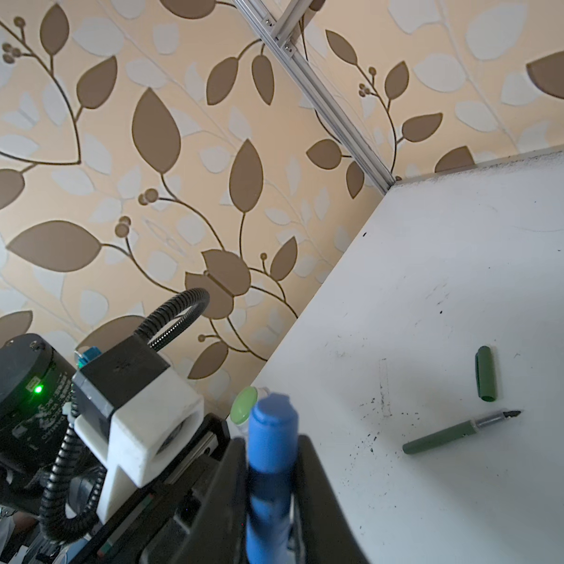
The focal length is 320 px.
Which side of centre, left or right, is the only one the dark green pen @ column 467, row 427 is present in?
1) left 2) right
2

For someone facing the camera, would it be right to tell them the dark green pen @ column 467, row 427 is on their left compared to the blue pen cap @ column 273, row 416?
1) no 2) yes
2

